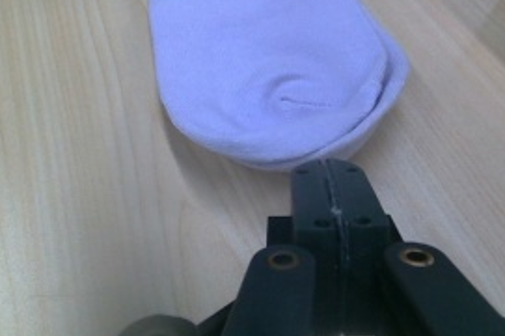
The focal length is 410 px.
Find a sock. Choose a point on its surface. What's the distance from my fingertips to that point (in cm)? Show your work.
Where the fingertips would meet: pixel (320, 193), depth ≈ 11.2 cm
Sock: pixel (267, 49), depth ≈ 15.1 cm
Ahead = object depth - fingertip depth = 15.1 - 11.2 = 3.9 cm
Right of the fingertips ≈ -1.7 cm
Down from the fingertips ≈ -5.1 cm
Straight-line distance = sqrt(ahead^2 + right^2 + down^2) = sqrt(3.9^2 + (-1.7)^2 + (-5.1)^2) = 6.6 cm
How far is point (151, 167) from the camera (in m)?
0.14
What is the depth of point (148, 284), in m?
0.12
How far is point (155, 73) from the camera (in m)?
0.16
